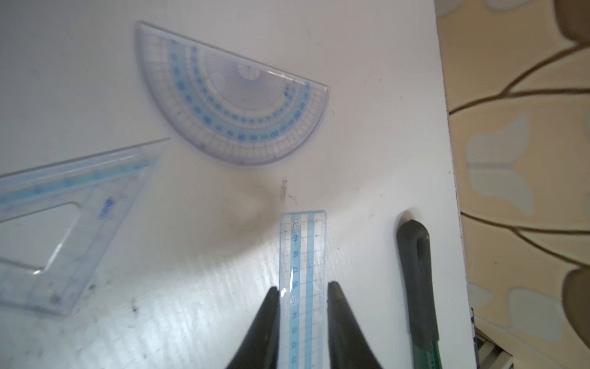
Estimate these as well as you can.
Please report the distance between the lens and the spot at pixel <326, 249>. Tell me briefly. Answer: Looks like 6.2 inches.
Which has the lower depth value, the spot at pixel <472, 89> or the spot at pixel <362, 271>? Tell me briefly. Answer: The spot at pixel <362, 271>, I think.
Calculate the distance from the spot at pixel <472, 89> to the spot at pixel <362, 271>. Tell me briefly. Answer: Approximately 8.1 inches.
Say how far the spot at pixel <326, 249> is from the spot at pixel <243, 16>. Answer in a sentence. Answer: My estimate is 6.2 inches.
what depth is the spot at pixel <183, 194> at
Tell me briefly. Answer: Somewhere near 4.6 inches.
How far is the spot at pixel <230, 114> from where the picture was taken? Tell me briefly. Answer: About 4.9 inches from the camera.
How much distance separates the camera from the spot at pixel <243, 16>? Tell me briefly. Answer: About 5.0 inches from the camera.
